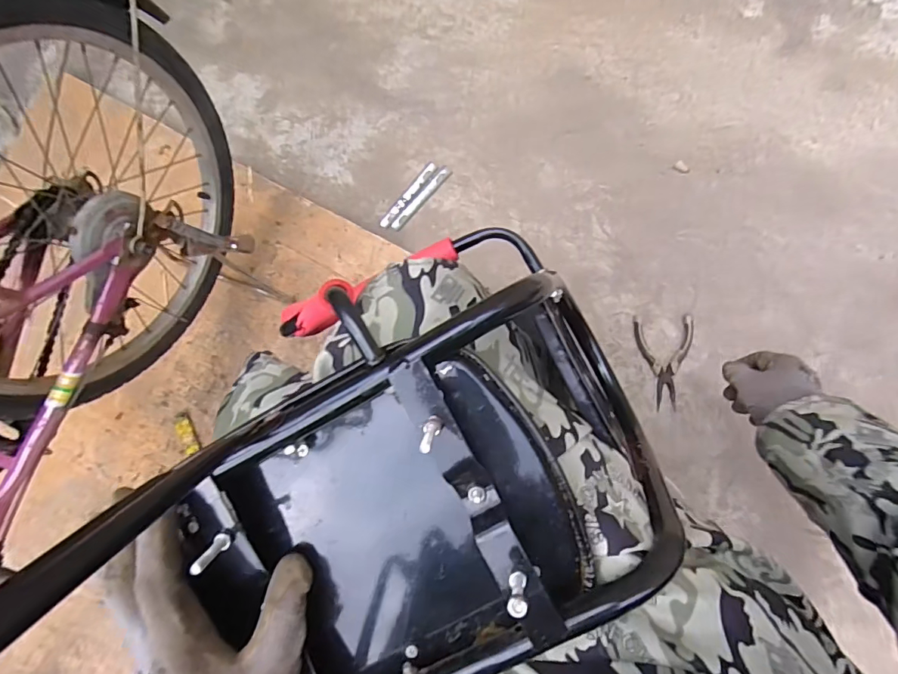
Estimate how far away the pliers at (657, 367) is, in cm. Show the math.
Opposite edges: (690, 314), (657, 411)
True size across the line of sight ≈ 16.4 cm
Apparent size = √((690 − 657)² + (411 − 314)²) = 102 px
Focal length ≈ 470 px
Depth = focal length × true size / apparent size = 470 × 16.4 / 102 = 75.6 cm
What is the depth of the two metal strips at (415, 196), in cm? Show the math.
Opposite edges: (444, 165), (386, 229)
True size across the line of sight ≈ 15.4 cm
Apparent size = √((444 − 386)² + (229 − 165)²) = 86 px
Depth = focal length × true size / apparent size = 470 × 15.4 / 86 = 84.2 cm
